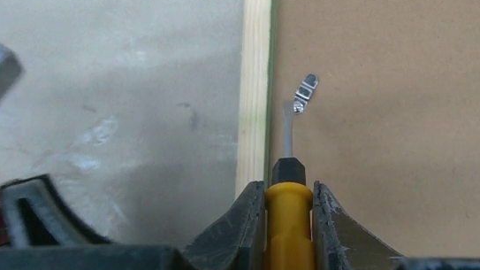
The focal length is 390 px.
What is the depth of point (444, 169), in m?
0.20
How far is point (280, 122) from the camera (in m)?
0.21
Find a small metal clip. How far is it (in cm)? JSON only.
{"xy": [303, 94], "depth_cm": 21.0}
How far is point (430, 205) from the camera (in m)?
0.20
